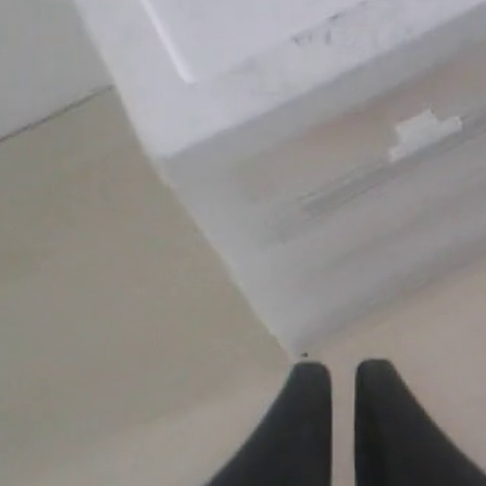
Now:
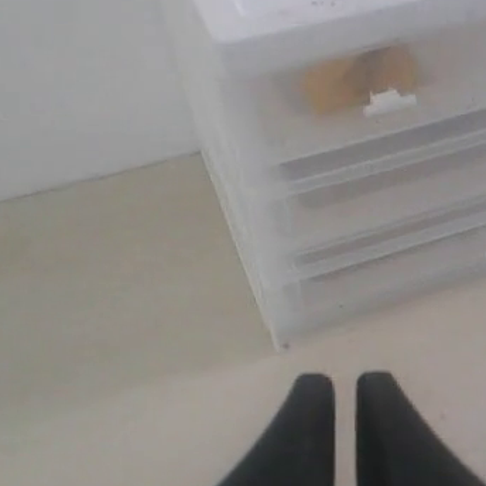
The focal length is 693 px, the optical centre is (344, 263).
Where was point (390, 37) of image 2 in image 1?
[421, 66]
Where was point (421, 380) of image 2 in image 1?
[470, 385]
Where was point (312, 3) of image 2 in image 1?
[293, 36]
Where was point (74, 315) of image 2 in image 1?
[49, 340]
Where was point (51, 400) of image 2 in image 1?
[49, 459]
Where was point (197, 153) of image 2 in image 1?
hidden
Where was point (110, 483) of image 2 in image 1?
out of view
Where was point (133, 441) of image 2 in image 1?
out of view
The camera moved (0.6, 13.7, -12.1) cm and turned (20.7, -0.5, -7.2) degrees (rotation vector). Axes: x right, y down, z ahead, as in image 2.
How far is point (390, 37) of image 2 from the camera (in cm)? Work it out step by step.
Same point in image 1: (421, 66)
Lens distortion: small
Without the rotation = (421, 66) rotated by (-20.7, 0.5, 7.2) degrees = (432, 332)
Parallax in y = 332 - 37 = 295 px
Pixels from centre = 332 - 263 = 69 px
Depth = (focal length × move down - pixels from centre × move ahead) / parallax = (693 × 13.7 - 69 × (-12.1)) / 295 = (9494.1 - (-834.9)) / 295 = 10329 / 295 = 35.0 cm
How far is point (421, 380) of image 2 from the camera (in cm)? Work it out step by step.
Same point in image 1: (470, 385)
Lens distortion: small
Without the rotation = (470, 385) rotated by (-20.7, 0.5, 7.2) degrees = (459, 693)
Parallax in y = 693 - 380 = 313 px
Pixels from centre = 693 - 263 = 430 px
Depth = (focal length × move down - pixels from centre × move ahead) / parallax = (693 × 13.7 - 430 × (-12.1)) / 313 = (9494.1 - (-5203)) / 313 = 14697.1 / 313 = 47.0 cm
